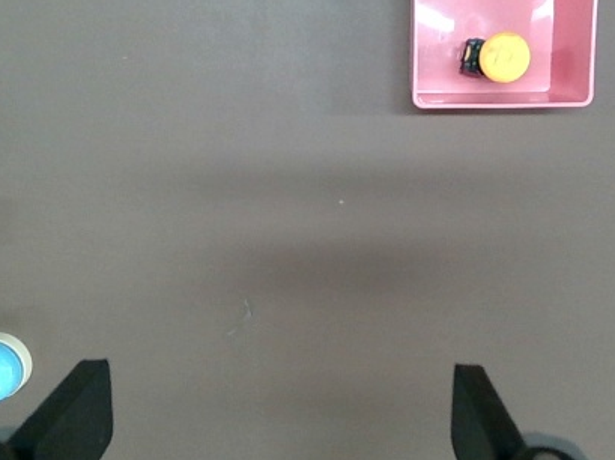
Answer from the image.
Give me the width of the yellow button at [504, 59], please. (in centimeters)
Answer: 3.9 cm
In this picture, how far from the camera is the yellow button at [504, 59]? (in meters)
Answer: 0.445 m
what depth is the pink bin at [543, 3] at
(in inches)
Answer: 20.3 in
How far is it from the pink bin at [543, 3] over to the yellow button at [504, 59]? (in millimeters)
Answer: 111 mm
